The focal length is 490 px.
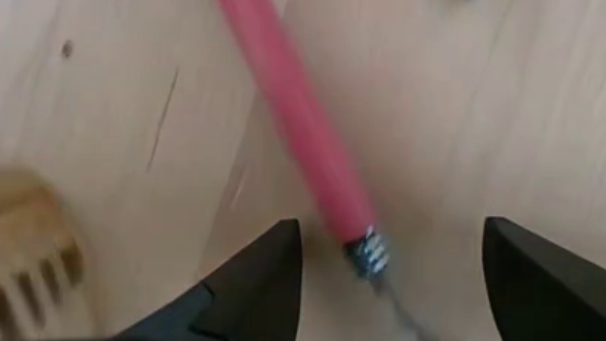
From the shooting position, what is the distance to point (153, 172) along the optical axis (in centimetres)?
11.4

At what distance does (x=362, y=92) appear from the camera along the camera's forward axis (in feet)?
0.362

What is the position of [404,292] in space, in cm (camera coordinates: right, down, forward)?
(2.4, 2.9, 11.4)

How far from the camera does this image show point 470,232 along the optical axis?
11.2 centimetres

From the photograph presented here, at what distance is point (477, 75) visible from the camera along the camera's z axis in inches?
4.29

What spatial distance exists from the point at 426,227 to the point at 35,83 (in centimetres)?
9.4

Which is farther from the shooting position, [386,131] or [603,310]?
[386,131]

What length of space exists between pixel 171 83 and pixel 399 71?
0.052 meters

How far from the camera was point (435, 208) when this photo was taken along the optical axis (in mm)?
112

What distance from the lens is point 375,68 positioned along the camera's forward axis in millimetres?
110

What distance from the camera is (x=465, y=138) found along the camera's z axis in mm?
110

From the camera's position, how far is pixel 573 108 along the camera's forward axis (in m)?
0.109

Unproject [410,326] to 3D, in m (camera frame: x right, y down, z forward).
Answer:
(0.026, 0.037, 0.114)

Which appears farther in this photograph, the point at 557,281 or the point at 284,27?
the point at 284,27

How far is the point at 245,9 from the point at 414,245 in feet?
0.213

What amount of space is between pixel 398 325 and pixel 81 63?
0.094 m

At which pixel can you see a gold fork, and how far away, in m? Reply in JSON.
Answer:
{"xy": [5, 251], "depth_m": 0.105}

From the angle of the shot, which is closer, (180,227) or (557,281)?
(557,281)
